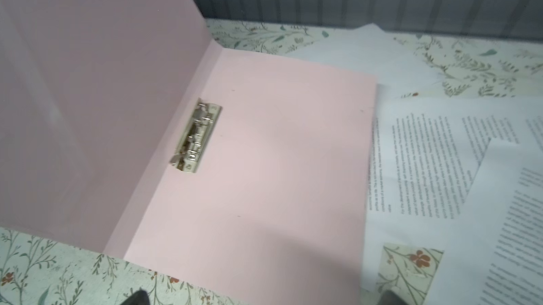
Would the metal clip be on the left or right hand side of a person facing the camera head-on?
right
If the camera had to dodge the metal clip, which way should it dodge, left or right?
right
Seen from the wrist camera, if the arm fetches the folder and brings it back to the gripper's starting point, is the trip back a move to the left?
no
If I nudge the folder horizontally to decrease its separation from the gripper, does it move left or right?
right
